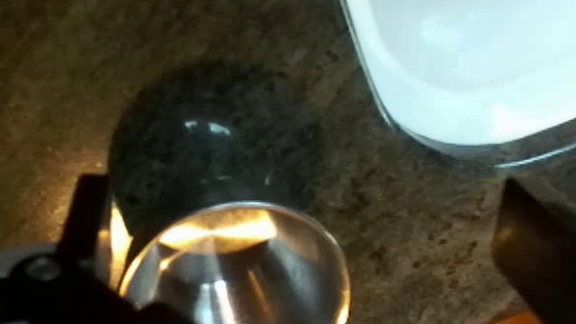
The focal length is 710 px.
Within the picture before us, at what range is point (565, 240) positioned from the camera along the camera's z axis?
5.66 inches

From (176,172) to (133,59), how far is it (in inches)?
2.20

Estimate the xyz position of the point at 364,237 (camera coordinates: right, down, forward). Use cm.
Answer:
(3.5, 3.6, 35.3)

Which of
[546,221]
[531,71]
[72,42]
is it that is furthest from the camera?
[531,71]

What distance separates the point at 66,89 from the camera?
11.15 inches

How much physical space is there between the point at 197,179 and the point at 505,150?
0.487 ft

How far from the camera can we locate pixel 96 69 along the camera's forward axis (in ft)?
0.929

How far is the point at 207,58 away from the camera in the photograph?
29.3 cm

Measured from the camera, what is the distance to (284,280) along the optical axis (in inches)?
11.92

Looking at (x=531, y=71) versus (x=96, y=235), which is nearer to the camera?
(x=96, y=235)

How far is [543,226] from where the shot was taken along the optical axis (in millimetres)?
151

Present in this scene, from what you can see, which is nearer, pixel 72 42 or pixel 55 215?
pixel 72 42

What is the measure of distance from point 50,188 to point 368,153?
14.3 cm

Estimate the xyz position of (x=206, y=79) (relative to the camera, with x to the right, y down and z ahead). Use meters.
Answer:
(-0.034, -0.035, 0.298)

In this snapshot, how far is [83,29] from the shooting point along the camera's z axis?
27.5 cm

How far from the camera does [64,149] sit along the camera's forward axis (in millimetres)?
294

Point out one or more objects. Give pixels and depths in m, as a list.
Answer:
- small round bowl [258, 278]: 0.307 m

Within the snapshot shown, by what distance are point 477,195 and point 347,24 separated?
0.110m
